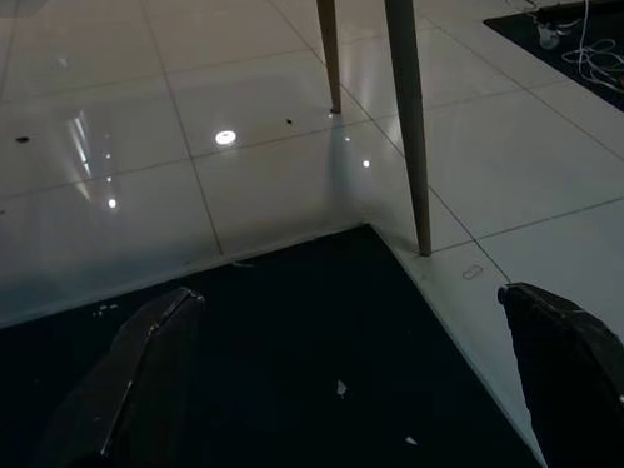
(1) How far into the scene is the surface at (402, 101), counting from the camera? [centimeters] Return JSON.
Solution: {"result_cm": 90.2}
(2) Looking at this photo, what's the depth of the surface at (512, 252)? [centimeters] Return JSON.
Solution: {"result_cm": 110.9}
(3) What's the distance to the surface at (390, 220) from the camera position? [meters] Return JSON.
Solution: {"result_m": 1.193}
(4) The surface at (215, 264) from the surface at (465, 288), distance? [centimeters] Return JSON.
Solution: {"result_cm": 52.6}
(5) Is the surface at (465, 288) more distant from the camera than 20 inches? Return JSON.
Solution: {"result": true}
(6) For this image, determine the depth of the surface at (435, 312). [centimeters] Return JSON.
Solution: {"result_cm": 99.6}
